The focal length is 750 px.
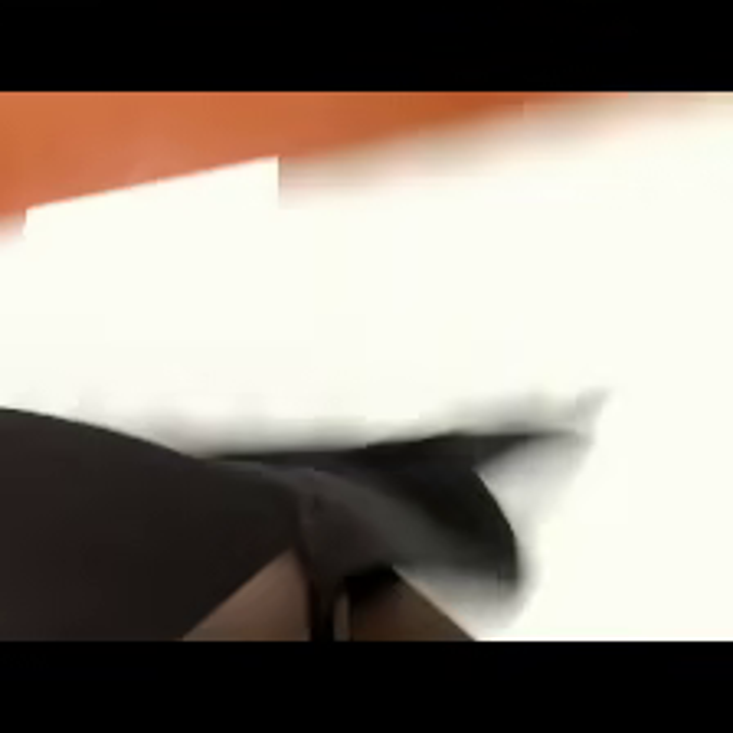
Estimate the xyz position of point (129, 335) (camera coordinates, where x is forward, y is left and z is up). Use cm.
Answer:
(63.2, 15.9, 6.1)

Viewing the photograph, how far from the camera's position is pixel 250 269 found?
59.4cm

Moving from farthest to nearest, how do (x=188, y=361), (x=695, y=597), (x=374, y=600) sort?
(x=188, y=361)
(x=695, y=597)
(x=374, y=600)

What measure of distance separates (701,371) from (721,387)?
0.014 meters

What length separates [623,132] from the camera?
1.666 ft

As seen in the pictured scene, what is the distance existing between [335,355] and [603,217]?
0.203 metres

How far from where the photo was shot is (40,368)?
2.156 ft

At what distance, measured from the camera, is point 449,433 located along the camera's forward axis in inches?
19.97

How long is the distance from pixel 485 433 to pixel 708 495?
13.5 cm

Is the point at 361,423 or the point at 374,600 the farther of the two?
the point at 361,423

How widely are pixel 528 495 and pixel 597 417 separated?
0.215ft

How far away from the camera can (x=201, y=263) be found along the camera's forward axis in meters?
0.614

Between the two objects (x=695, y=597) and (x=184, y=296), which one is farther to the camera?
(x=184, y=296)

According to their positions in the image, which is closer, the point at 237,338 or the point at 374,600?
the point at 374,600

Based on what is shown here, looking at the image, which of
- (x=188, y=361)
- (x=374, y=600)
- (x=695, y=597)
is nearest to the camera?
(x=374, y=600)

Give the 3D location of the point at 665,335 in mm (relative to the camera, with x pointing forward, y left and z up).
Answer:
(462, -214, 44)

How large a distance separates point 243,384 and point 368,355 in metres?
0.103

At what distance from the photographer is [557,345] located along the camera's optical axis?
488 millimetres

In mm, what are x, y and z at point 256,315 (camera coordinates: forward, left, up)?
(585, 48, 71)

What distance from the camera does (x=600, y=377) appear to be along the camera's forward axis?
1.555 feet

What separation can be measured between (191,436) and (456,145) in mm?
297

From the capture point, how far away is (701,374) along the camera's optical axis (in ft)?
1.483

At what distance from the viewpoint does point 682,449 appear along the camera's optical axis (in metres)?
0.451
